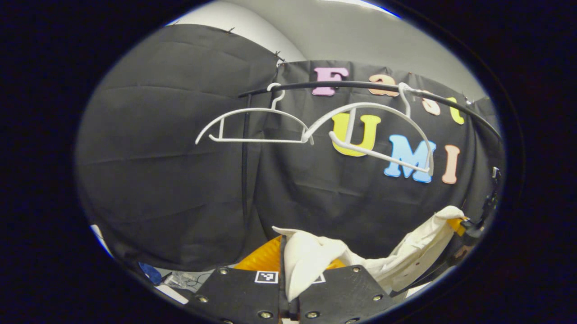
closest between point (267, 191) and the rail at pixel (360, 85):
The rail at pixel (360, 85)
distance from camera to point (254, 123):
1.02 meters
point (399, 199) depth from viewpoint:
0.64 meters
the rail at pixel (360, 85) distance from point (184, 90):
0.86 meters
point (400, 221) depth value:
0.63 meters
